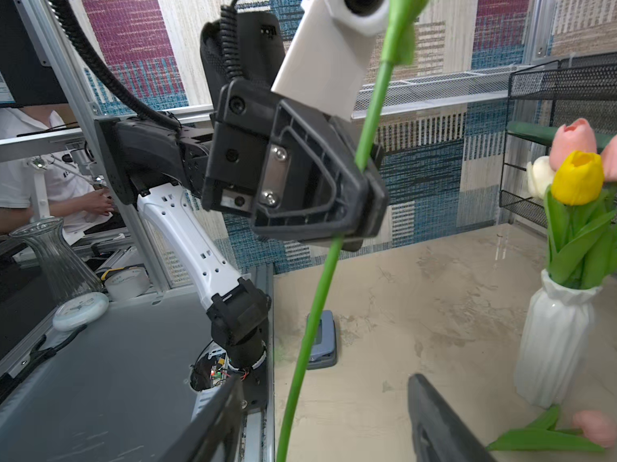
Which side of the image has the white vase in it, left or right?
right
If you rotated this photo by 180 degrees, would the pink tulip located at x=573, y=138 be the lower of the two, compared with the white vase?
yes
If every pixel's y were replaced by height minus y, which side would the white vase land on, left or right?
right
